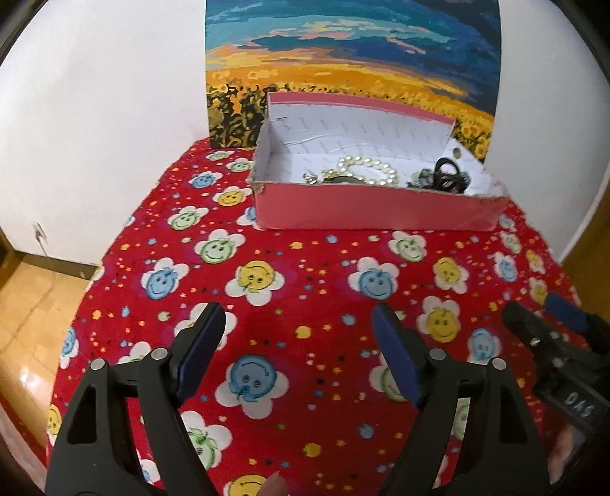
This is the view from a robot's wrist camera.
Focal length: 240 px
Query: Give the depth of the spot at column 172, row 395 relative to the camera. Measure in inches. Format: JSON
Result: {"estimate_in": 2.2}
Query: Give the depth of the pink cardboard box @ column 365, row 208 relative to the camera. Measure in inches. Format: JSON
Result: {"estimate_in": 8.2}
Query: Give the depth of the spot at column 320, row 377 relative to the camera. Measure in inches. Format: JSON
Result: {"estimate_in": 5.2}
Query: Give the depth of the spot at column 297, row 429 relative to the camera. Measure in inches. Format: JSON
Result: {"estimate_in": 4.2}
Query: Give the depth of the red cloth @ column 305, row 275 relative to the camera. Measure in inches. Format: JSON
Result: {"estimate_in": 7.5}
